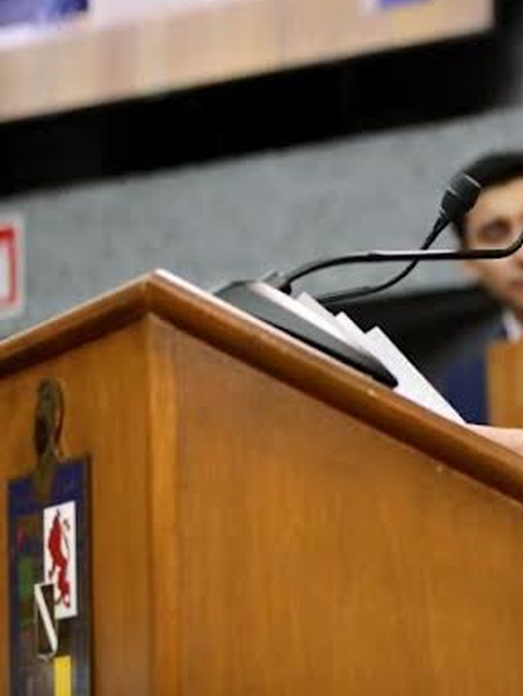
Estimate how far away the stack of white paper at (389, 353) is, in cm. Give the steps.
Opposite edges: (309, 294), (455, 422)
Real size parallel to the image plane ≈ 15.6 cm
Size in the image = sqrt((455 - 309)^2 + (422 - 294)^2) = 194 px
Focal length ≈ 6360 px
Depth = focal length * real size / size in the image = 6360 * 15.6 / 194 = 511.4 cm
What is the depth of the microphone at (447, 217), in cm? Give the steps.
Opposite edges: (327, 305), (470, 174)
Real size parallel to the image plane ≈ 16.2 cm
Size in the image = sqrt((470 - 327)^2 + (305 - 174)^2) = 194 px
Depth = focal length * real size / size in the image = 6360 * 16.2 / 194 = 531.1 cm
